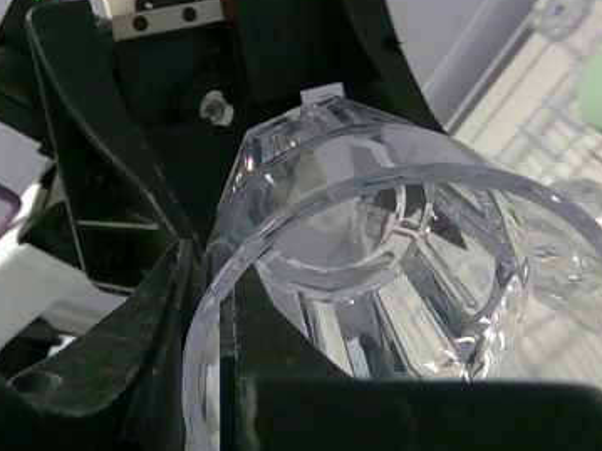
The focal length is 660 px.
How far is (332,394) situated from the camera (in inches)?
1.33

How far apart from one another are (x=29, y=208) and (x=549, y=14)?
408 millimetres

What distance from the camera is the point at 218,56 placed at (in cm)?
25.5

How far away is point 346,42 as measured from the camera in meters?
0.252

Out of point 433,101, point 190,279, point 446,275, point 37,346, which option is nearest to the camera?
point 190,279

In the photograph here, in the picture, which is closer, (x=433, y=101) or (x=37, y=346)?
(x=37, y=346)

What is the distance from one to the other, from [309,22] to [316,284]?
0.123 m

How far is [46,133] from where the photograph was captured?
0.314 meters

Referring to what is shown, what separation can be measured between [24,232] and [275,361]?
324 millimetres

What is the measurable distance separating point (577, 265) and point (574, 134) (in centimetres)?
47.7

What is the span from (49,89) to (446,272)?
0.139m

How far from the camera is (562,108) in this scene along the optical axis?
1.980ft

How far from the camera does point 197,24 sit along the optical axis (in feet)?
0.815

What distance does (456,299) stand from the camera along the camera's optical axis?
0.568 ft

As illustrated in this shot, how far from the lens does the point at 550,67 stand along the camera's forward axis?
634 mm

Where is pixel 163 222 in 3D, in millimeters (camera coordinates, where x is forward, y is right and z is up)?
(188, -40, 1)

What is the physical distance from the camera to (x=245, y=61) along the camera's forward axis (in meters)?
0.250

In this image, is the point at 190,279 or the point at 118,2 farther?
the point at 118,2

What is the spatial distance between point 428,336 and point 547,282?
0.033 m

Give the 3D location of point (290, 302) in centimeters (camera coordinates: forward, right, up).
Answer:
(18.1, -0.3, -2.1)

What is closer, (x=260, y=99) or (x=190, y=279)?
(x=190, y=279)

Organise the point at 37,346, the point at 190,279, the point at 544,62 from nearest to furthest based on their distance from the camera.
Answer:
the point at 190,279 < the point at 37,346 < the point at 544,62

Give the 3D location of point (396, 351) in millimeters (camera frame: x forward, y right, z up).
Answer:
(177, 24, -32)
